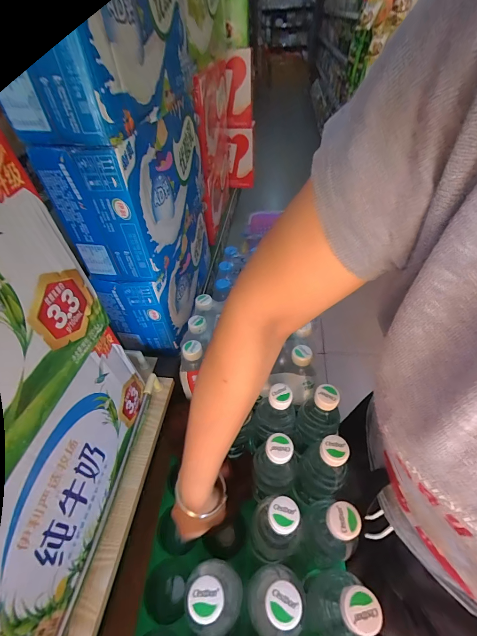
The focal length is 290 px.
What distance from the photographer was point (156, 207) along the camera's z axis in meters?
0.436

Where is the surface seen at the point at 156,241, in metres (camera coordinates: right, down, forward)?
(-0.123, -0.115, 0.439)

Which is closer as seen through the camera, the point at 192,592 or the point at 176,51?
the point at 192,592

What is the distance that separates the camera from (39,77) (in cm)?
28.8

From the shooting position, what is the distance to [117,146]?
1.084 feet

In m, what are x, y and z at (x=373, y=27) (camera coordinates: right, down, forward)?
(0.708, -1.521, 1.522)

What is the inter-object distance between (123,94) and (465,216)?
13.95 inches

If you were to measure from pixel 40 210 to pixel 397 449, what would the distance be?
0.329 meters

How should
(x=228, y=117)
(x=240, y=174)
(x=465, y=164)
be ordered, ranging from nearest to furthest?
(x=465, y=164) < (x=228, y=117) < (x=240, y=174)

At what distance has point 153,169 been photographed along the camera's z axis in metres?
0.417

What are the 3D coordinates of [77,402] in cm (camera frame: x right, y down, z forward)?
(-16.9, 8.9, 30.6)

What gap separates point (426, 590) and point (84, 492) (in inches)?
17.03

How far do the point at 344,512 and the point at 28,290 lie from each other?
364 mm

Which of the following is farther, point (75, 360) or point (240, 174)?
point (240, 174)

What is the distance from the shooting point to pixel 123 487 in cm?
40.2

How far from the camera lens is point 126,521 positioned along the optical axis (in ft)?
1.260

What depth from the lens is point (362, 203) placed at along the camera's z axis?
170 mm

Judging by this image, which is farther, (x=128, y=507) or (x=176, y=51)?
(x=176, y=51)

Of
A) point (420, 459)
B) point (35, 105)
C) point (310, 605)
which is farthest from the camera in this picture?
point (310, 605)

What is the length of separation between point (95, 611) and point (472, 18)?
54.9 centimetres

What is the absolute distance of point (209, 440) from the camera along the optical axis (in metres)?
0.304

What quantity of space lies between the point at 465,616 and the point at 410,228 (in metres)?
0.430

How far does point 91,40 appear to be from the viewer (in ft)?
0.922
